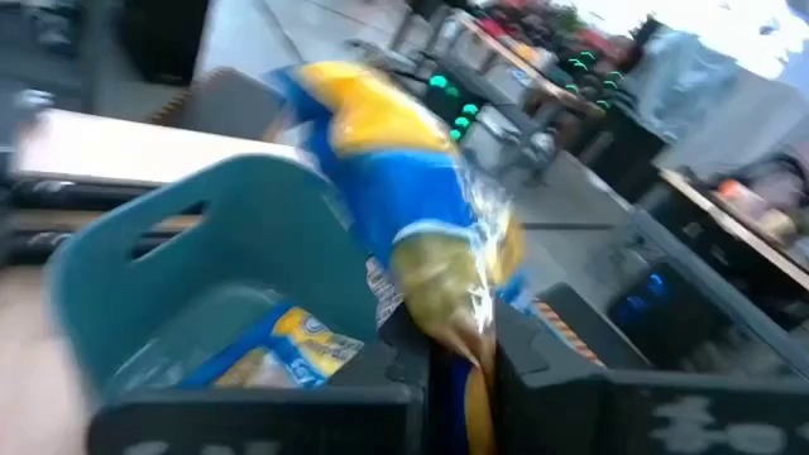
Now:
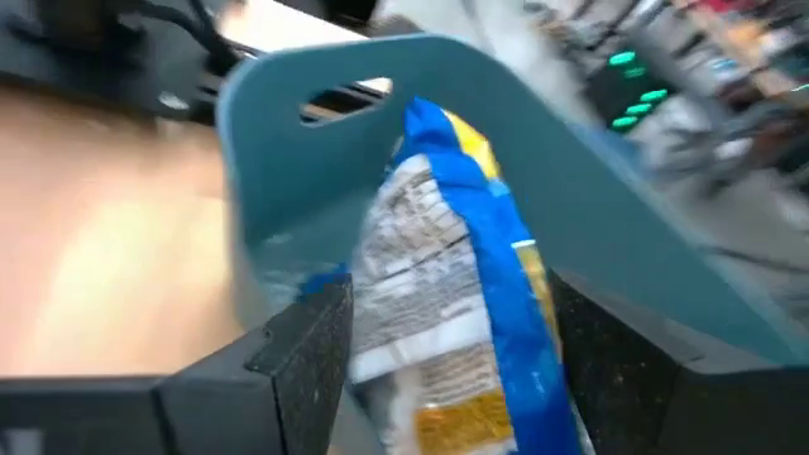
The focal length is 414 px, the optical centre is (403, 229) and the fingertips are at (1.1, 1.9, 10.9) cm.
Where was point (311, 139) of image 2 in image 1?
[146, 268]
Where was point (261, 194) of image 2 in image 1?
[105, 329]
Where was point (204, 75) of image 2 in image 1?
[10, 214]
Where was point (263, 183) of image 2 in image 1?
[106, 320]
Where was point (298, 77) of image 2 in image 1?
[121, 232]
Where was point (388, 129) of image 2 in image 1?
[220, 234]
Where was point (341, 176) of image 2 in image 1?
[185, 283]
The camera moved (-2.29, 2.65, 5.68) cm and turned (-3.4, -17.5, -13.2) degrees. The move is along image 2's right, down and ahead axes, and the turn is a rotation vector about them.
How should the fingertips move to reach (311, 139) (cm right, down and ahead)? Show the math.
Match in image 1: (146, 268)
Lens distortion: small
Corrected for the turn = (146, 268) rotated by (3.4, 17.5, 13.2) degrees = (297, 201)
Disparity in y = 201 - 139 = 62 px
Pixels from centre = 201 - 229 = -28 px
Depth = (focal length · move down - pixels from centre · move ahead) / disparity = (414 · 2.65 - (-28) · 5.68) / 62 = (1097.1 - (-159.04)) / 62 = 1256.14 / 62 = 20.3 cm
Right of the camera = (x - centre x) · depth / focal length = (311 - 403) · 20.3 / 414 = -4.5 cm
Down from the camera = (y - centre y) · depth / focal length = (139 - 229) · 20.3 / 414 = -4.4 cm
Offset = (right, down, depth) - fingertips = (-4.5, -4.4, 20.3) - (1.1, 1.9, 10.9) = (-5.6, -6.3, 9.4) cm
Would closing now pinch that exact spot? no
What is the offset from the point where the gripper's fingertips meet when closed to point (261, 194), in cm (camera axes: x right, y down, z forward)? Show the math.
Match in image 1: (105, 329)
Lens distortion: small
Corrected for the turn = (105, 329) rotated by (3.4, 17.5, 13.2) degrees = (258, 244)
Disparity in y = 244 - 194 = 50 px
Pixels from centre = 244 - 229 = 15 px
Depth = (focal length · move down - pixels from centre · move ahead) / disparity = (414 · 2.65 - 15 · 5.68) / 50 = (1097.1 - 85.2) / 50 = 1011.9 / 50 = 20.2 cm
Right of the camera = (x - centre x) · depth / focal length = (261 - 403) · 20.2 / 414 = -6.9 cm
Down from the camera = (y - centre y) · depth / focal length = (194 - 229) · 20.2 / 414 = -1.7 cm
Offset = (right, down, depth) - fingertips = (-6.9, -1.7, 20.2) - (1.1, 1.9, 10.9) = (-8.0, -3.6, 9.3) cm
Would closing now pinch that exact spot? no
